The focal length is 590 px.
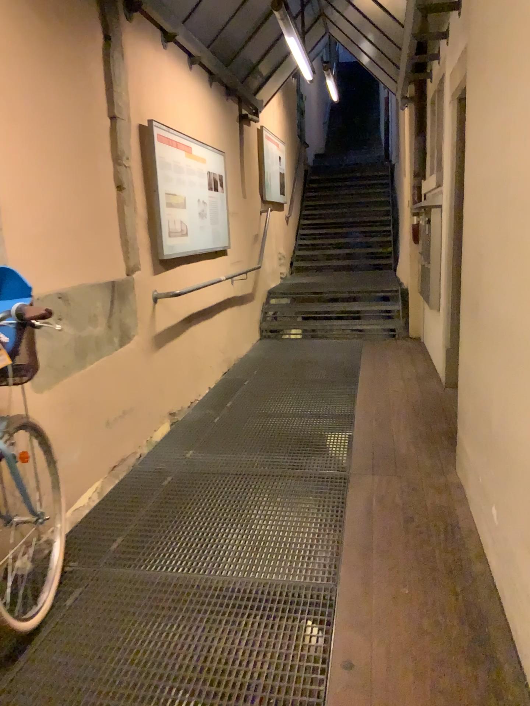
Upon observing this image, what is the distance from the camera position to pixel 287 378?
16.4ft

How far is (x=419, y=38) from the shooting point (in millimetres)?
4324

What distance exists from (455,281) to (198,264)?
2.04m

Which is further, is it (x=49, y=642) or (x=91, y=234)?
(x=91, y=234)

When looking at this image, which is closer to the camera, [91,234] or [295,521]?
[295,521]

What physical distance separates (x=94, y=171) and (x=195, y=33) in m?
1.81

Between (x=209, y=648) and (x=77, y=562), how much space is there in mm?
755

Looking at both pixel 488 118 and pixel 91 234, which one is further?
pixel 91 234

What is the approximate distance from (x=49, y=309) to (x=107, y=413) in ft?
3.28

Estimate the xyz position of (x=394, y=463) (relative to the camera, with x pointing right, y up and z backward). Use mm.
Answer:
(711, -642, -3184)

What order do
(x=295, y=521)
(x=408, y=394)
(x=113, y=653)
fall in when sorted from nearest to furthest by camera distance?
(x=113, y=653), (x=295, y=521), (x=408, y=394)

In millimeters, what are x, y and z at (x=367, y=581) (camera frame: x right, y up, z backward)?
(376, -862, -2131)

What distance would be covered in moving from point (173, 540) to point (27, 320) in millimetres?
1188

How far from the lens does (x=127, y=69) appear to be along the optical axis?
3.58 meters

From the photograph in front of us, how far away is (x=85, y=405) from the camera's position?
294cm

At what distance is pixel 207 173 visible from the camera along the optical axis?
4984 millimetres

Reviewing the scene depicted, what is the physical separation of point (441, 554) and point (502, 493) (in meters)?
0.41

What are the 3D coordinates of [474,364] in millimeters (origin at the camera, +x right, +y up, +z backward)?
(840, -75, -2332)

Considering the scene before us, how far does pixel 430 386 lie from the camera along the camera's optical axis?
4590 millimetres

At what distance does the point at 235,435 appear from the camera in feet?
12.2

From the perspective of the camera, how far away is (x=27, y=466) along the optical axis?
6.58ft

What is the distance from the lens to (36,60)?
2.68 meters

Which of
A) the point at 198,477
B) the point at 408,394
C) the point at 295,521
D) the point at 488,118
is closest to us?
the point at 488,118
